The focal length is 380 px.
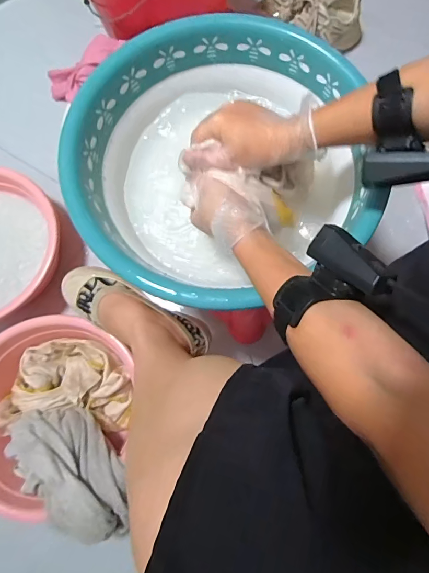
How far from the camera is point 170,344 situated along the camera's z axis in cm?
49.7

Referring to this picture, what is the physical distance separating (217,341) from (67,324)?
27.2cm

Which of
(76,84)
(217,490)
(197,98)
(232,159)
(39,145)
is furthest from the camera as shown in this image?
(39,145)

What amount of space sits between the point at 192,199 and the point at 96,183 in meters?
0.125

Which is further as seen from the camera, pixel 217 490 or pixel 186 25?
pixel 186 25

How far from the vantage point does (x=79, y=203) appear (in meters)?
0.428

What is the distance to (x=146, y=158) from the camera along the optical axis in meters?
0.525

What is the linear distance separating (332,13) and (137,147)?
61.1 cm

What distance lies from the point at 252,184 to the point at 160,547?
1.124 ft

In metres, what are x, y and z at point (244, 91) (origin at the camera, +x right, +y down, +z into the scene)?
(0.047, -0.287, 0.537)

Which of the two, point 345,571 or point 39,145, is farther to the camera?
point 39,145

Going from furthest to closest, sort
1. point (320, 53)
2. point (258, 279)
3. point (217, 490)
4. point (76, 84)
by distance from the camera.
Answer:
point (76, 84)
point (320, 53)
point (258, 279)
point (217, 490)

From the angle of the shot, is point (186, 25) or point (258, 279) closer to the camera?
point (258, 279)

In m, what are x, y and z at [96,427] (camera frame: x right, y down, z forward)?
(-0.197, 0.241, 0.688)

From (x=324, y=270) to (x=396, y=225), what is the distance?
0.570 metres

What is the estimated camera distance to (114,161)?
513 millimetres

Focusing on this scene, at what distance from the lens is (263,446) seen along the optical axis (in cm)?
20.4

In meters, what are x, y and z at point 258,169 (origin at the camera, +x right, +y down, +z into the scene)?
(0.053, -0.133, 0.417)

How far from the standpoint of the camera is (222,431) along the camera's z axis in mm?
215

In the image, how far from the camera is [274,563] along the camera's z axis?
0.167m

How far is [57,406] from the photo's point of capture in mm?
693

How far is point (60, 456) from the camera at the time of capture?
0.611 meters

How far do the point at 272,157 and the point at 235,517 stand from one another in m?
0.340
